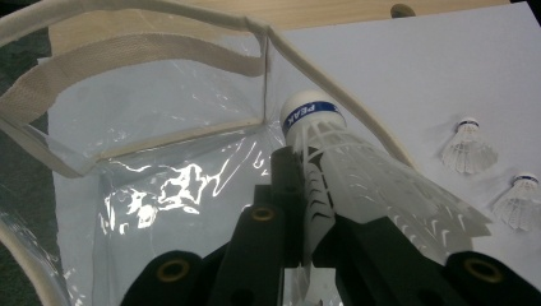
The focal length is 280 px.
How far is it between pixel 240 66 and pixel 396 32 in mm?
344

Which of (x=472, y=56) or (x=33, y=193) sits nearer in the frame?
(x=33, y=193)

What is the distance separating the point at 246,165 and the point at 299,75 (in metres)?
0.148

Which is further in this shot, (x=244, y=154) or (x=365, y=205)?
(x=244, y=154)

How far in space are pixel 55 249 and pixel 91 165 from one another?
0.113m

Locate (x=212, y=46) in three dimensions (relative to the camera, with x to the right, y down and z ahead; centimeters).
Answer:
(-4.2, -7.7, 20.0)

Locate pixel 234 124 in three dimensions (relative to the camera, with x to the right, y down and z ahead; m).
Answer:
(-0.046, -0.036, 0.352)

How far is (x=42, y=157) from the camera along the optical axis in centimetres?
20.9

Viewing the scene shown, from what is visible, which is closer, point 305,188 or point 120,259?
point 305,188

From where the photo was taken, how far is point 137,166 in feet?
1.053

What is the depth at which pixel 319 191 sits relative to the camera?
86 mm

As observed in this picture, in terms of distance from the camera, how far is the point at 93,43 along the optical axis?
0.189m

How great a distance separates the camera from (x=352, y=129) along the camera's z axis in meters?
0.386

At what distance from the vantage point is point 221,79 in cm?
36.0

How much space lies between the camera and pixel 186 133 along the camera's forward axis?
1.109ft

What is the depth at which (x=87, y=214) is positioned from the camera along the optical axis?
0.301 meters

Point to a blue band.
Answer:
(311, 111)

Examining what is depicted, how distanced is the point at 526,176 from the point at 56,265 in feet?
1.987
